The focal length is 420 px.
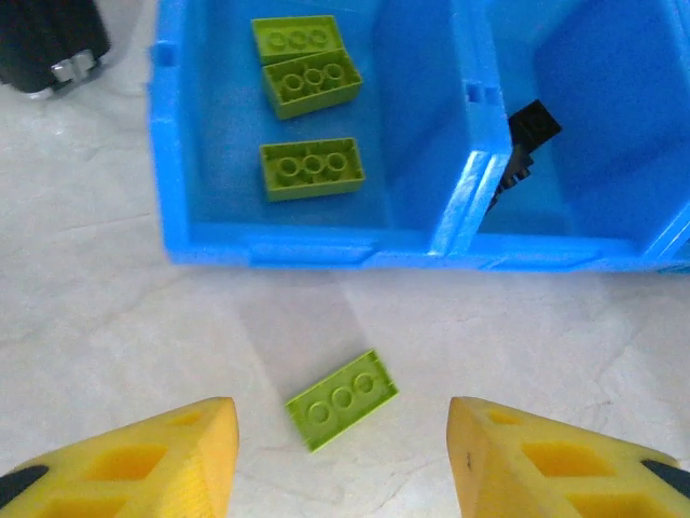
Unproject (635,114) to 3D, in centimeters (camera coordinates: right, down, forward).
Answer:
(20.0, -9.8, 28.2)

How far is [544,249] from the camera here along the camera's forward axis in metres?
0.263

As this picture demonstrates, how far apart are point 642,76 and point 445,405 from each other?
9.99 inches

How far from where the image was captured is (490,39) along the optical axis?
0.219 m

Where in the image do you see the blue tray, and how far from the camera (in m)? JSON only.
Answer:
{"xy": [323, 243], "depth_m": 0.231}

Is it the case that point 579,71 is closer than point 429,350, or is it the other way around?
point 429,350

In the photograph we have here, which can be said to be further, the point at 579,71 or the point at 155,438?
the point at 579,71

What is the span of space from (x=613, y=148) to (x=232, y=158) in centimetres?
26.8

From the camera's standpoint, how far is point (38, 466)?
0.063 metres

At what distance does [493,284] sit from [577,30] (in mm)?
214

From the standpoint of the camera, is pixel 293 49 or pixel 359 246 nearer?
pixel 359 246

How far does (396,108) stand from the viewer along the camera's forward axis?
29.1 centimetres

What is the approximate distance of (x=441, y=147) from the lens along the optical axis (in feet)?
0.738

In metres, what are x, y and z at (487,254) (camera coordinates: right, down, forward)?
(0.088, -0.004, 0.250)

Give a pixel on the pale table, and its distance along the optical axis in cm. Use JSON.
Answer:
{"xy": [108, 324], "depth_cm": 24.2}

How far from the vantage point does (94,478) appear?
64mm

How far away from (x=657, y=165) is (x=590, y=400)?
0.167 m

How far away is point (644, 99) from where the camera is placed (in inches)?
10.89

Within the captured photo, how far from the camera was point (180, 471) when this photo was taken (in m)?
0.062
